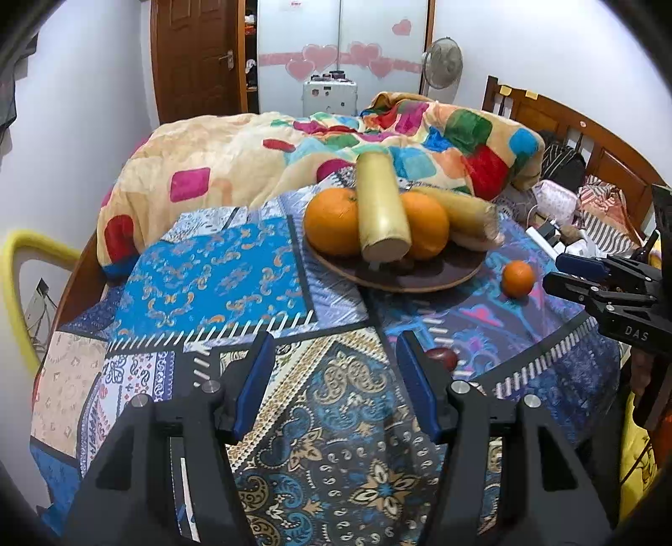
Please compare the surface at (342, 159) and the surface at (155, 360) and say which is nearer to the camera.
surface at (155, 360)
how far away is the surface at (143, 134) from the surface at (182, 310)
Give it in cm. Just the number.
252.7
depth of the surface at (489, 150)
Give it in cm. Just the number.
55.8
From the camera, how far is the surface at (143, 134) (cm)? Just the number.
161.7
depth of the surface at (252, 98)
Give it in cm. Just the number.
157.0
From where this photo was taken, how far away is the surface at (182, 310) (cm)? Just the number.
20.0
